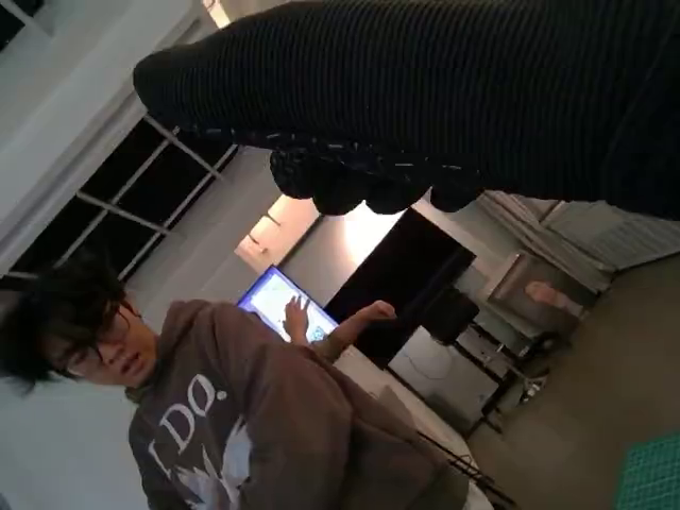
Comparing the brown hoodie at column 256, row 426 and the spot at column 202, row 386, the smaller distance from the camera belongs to the brown hoodie at column 256, row 426.
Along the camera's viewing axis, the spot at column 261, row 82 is 7.4 cm out.
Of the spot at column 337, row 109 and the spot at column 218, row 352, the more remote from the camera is the spot at column 218, row 352.
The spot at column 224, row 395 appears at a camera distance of 67.7 cm.
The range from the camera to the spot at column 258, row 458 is 58.1 cm.
